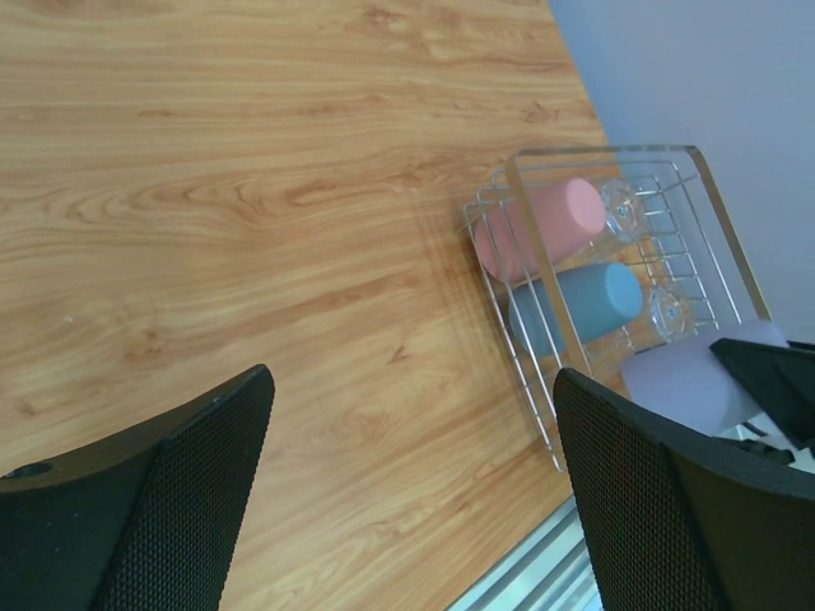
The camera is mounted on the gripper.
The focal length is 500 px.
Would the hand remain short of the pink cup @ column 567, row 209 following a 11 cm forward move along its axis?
Yes.
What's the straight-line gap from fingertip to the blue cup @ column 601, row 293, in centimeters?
roughly 30.5 cm
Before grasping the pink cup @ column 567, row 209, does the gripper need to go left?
No.
